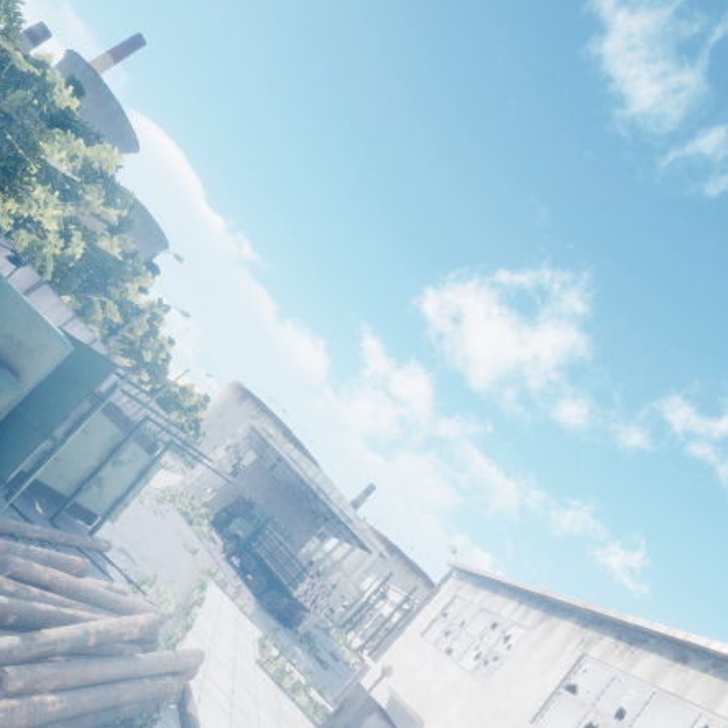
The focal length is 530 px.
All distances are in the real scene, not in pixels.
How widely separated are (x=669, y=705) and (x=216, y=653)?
13.5m

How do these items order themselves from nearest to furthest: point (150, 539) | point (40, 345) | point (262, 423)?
point (40, 345) → point (150, 539) → point (262, 423)

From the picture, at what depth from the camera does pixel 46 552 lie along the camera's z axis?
755 cm

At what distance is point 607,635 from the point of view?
40.8ft

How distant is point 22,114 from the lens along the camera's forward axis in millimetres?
12584

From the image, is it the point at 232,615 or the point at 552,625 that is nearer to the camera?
the point at 552,625

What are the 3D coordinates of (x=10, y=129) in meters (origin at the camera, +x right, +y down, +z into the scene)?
(-8.30, -5.43, 12.40)

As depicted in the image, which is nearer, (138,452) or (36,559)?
(36,559)

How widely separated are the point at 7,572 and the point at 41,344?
3.58 m

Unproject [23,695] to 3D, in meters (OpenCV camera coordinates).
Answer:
(-3.62, 3.53, 5.10)

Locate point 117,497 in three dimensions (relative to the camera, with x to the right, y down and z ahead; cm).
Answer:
(-665, 361, 1351)

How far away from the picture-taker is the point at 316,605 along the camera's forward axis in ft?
105

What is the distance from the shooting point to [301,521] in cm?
5604

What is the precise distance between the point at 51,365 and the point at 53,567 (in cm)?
325

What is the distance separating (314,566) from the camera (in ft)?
157

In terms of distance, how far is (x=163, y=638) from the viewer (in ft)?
38.8

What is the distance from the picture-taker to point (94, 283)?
21396mm

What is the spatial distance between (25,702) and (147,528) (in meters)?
17.0

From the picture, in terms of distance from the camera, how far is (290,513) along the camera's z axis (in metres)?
56.0

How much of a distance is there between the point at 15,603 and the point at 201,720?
625 centimetres

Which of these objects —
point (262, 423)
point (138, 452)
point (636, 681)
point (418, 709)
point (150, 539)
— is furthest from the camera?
point (262, 423)

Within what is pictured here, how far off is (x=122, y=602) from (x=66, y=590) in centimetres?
184

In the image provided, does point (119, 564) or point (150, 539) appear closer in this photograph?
point (119, 564)
